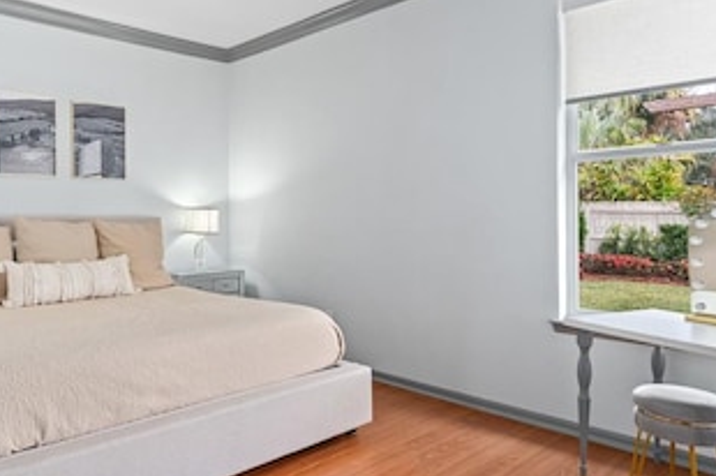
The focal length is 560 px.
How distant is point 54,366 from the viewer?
193 cm

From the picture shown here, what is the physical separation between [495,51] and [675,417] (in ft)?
7.02

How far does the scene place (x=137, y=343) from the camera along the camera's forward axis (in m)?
2.26

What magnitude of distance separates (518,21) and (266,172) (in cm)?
238

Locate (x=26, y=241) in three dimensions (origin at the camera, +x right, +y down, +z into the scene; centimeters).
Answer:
(-224, 3, 342)

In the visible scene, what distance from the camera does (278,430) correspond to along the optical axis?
2.68 meters

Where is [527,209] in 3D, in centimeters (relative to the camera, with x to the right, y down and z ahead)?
(91, -17, 349)

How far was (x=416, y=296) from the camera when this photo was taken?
13.1 feet

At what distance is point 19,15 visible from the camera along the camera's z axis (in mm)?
3699

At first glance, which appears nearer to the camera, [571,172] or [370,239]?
[571,172]

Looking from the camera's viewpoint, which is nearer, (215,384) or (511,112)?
(215,384)

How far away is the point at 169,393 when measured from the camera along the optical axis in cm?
230

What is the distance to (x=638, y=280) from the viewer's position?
335cm

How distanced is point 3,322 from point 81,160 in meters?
1.98

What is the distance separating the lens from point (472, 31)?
367cm

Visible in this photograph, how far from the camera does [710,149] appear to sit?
306cm

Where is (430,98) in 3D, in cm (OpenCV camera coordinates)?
(42, -92, 387)

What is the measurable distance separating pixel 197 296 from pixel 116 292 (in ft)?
1.78

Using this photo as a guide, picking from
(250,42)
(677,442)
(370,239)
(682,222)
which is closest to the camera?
(677,442)

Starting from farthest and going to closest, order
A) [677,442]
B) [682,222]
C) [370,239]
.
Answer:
1. [370,239]
2. [682,222]
3. [677,442]

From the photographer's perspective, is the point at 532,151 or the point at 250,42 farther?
the point at 250,42

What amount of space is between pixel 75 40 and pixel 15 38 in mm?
472

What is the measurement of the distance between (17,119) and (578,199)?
3.76m
